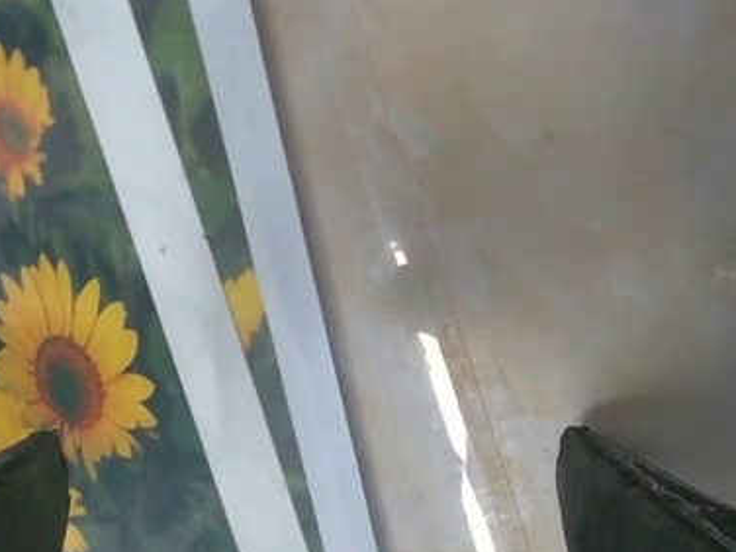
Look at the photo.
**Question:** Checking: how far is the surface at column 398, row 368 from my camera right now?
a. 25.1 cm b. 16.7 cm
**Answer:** b. 16.7 cm

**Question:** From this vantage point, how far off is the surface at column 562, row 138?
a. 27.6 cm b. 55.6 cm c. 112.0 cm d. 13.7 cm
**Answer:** d. 13.7 cm

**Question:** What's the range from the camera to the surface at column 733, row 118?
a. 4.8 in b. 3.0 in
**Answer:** a. 4.8 in

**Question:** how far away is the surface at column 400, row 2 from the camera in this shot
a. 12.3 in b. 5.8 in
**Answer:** b. 5.8 in

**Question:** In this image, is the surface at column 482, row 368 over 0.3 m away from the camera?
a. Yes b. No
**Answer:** b. No

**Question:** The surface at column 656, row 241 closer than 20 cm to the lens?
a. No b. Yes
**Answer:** b. Yes

